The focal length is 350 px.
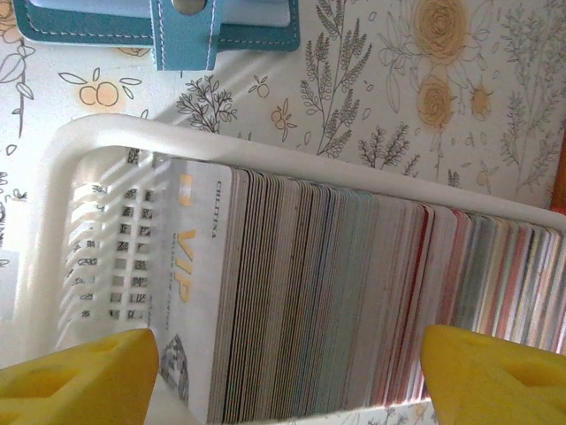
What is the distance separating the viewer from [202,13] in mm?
104

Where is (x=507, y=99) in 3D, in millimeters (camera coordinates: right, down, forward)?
(144, -73, 222)

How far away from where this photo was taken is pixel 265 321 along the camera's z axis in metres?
0.111

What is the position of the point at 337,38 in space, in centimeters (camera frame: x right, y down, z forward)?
(2.5, -8.4, 16.7)

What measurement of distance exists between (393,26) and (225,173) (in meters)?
0.135

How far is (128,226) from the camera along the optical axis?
0.464ft

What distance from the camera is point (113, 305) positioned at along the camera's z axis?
5.65 inches

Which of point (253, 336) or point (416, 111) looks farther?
point (416, 111)

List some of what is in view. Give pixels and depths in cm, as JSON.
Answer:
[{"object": "credit cards", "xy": [337, 301], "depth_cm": 12.1}]

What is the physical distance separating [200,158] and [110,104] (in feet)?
0.170

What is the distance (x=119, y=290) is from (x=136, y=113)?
73mm

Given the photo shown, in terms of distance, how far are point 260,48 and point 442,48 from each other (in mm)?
113

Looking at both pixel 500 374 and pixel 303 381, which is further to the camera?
pixel 303 381

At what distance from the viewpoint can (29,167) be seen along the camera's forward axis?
4.94 inches

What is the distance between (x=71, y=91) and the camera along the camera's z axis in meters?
0.127

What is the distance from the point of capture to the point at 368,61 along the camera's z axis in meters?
0.176

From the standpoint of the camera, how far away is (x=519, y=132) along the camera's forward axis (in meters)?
0.232
